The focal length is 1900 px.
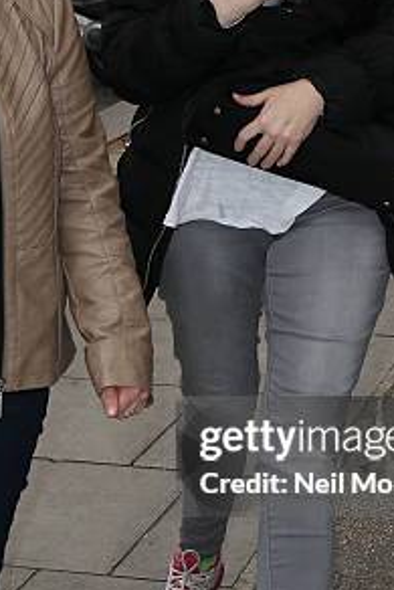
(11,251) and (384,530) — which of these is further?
(384,530)

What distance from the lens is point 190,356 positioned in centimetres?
375

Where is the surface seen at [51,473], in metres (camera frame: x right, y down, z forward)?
(-0.41, 0.51, 5.43)

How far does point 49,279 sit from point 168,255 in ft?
1.22

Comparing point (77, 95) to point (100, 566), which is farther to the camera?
point (100, 566)

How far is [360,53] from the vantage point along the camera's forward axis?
3.51 meters

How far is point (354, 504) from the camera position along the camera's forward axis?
15.5 feet

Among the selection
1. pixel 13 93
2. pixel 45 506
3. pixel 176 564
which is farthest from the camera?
pixel 45 506

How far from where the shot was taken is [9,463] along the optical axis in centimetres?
344

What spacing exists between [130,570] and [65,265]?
140 cm

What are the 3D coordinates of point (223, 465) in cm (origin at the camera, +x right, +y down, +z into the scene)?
(5, 34, 383)

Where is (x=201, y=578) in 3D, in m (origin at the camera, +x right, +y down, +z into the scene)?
(0.01, 0.63, 4.26)

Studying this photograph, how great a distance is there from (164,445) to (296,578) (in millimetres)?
2058

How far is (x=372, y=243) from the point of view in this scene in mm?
3594

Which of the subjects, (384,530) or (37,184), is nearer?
(37,184)

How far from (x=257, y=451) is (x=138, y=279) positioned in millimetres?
409

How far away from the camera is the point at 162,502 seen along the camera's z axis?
17.0 ft

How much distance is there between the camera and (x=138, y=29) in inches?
140

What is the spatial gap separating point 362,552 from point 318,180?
1531 millimetres

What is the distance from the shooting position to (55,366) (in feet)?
11.3

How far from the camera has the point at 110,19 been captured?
365 centimetres

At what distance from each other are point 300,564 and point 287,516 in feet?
0.31

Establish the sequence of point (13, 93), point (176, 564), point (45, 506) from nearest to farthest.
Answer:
point (13, 93)
point (176, 564)
point (45, 506)
